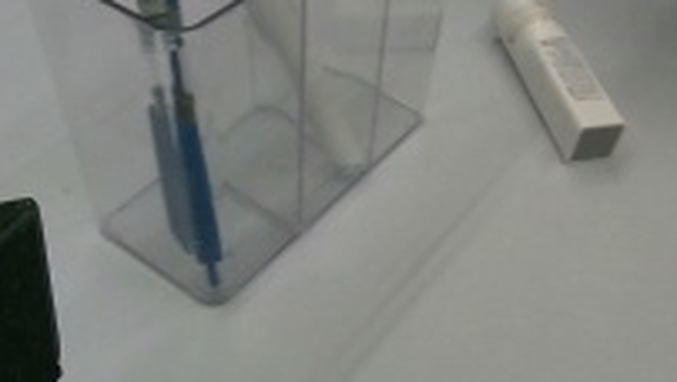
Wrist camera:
Query: Does point (313,266) or the holder @ (289,75) sit farther from the camera?
Result: It would be point (313,266).
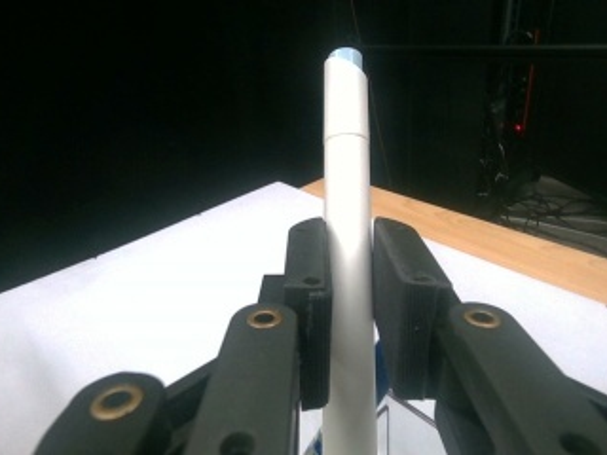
Query: Does point (541,292) or the white plastic marker @ (346,236) sit farther from the camera?
Result: It would be point (541,292).
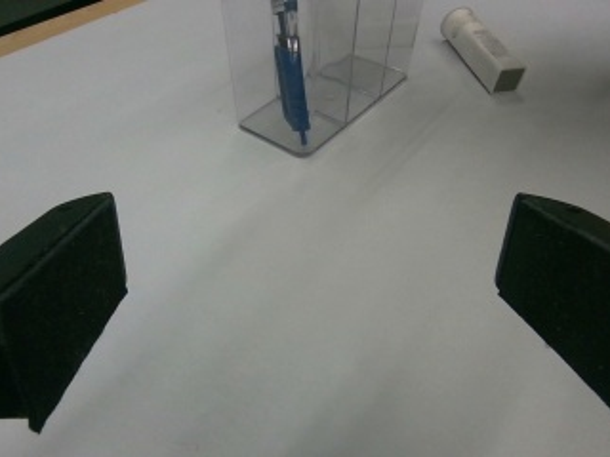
Query: Does point (424,336) or the blue pen @ (288,80) sit farther from the camera?
Result: It would be the blue pen @ (288,80).
